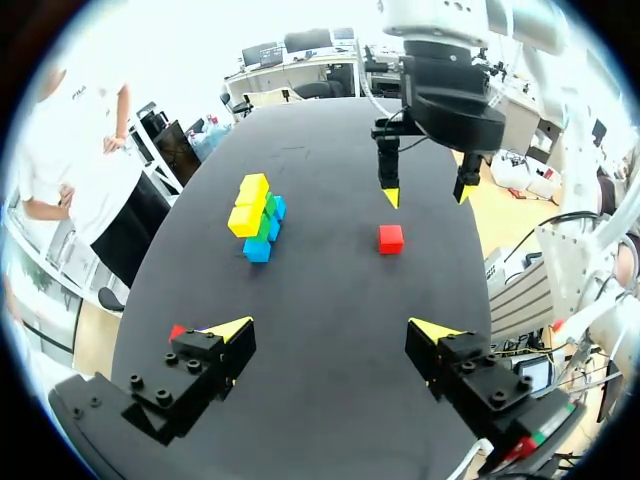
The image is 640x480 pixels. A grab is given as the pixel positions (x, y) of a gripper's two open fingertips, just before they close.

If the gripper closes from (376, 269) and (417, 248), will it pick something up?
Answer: No

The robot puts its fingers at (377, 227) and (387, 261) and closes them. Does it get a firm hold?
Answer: Yes

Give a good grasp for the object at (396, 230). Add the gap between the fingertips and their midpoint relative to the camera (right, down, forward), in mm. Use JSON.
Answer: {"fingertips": [[371, 244], [405, 242]], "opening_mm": 52, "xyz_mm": [85, -2, 296]}

